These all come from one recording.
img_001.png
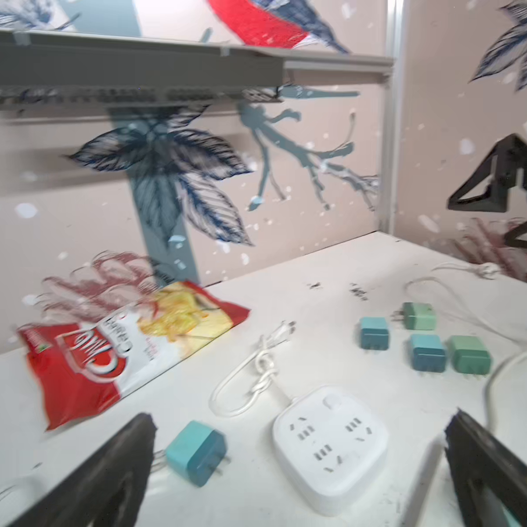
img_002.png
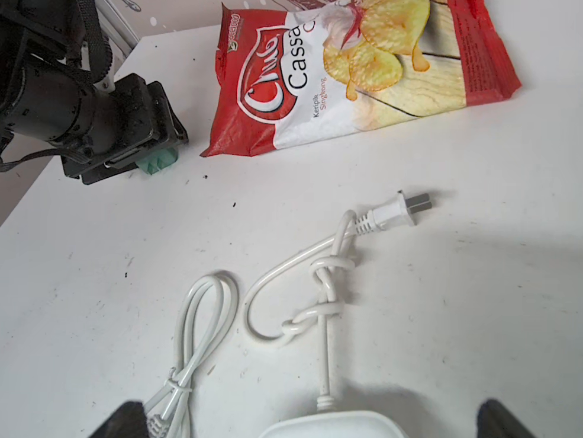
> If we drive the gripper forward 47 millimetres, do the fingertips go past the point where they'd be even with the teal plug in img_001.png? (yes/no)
No
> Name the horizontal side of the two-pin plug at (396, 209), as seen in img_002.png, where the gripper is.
left
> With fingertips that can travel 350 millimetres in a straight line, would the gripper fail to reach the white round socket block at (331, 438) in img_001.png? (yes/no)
No
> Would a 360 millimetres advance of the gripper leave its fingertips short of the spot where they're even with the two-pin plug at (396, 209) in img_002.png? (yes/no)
No
